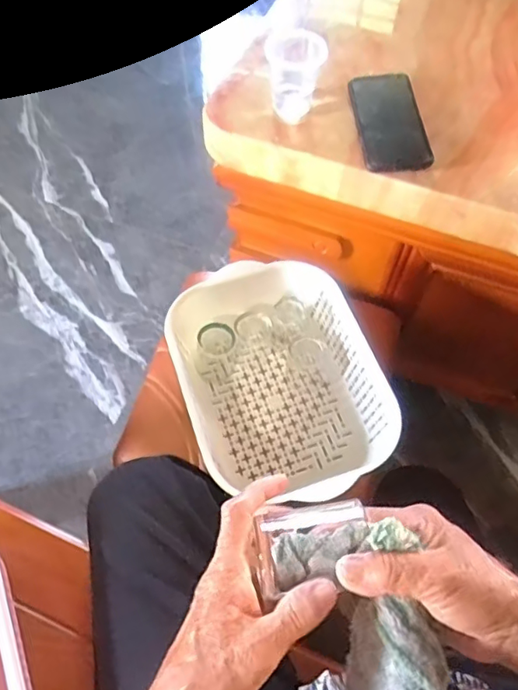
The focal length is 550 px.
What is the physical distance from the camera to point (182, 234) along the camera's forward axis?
1.334 metres

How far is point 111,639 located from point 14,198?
1170 mm

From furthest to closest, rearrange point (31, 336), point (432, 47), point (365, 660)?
point (31, 336)
point (432, 47)
point (365, 660)

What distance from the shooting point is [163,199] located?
1385mm

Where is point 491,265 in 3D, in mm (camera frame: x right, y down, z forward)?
(296, -101, 704)

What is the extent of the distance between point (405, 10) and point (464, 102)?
0.214 m

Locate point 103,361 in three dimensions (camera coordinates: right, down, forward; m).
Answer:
(-0.319, 0.034, 1.132)

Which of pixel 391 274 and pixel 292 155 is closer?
pixel 292 155

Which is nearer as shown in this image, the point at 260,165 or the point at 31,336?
the point at 260,165

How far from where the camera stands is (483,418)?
105.8 centimetres

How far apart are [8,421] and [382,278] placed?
2.429ft

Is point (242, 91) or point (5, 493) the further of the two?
point (5, 493)

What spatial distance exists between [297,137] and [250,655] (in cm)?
53.5

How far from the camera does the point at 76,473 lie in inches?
40.86

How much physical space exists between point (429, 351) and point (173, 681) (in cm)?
82.4

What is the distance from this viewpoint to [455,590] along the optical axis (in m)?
0.293

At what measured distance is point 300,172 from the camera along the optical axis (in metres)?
0.656

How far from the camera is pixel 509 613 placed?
11.55 inches

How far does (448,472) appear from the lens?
39.32 inches

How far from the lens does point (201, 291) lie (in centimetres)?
69.8

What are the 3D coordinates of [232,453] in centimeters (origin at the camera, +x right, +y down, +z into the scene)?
(-3.2, 13.4, 68.2)

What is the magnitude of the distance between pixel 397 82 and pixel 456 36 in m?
0.178

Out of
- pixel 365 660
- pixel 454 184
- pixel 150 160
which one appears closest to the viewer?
pixel 365 660
